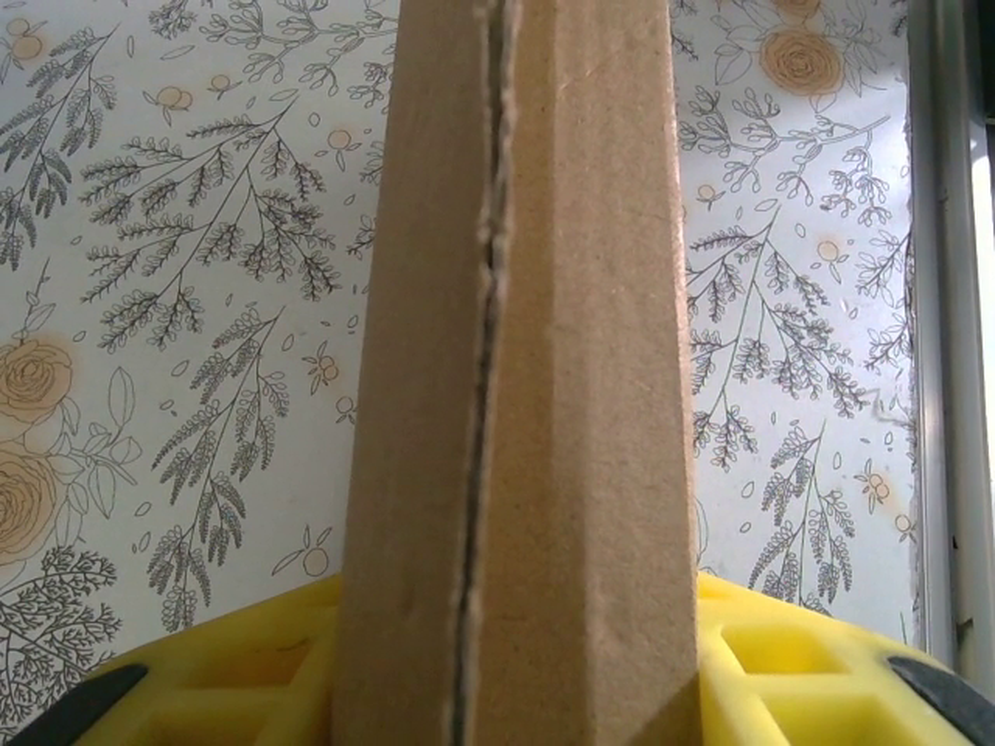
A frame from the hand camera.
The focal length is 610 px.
With depth held fixed, what translation aligns the gripper with the box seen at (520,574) (centimetres)? A rough figure will do. Reply in plain English.
=> Along its own axes, the gripper should go toward the box by 0 cm to the right and 3 cm up.
